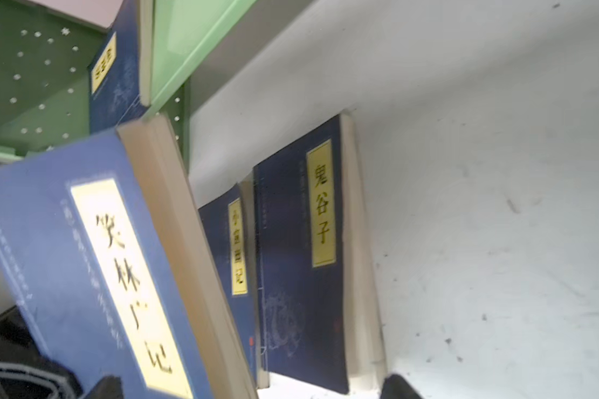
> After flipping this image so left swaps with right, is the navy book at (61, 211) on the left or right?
Right
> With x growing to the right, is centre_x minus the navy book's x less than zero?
No
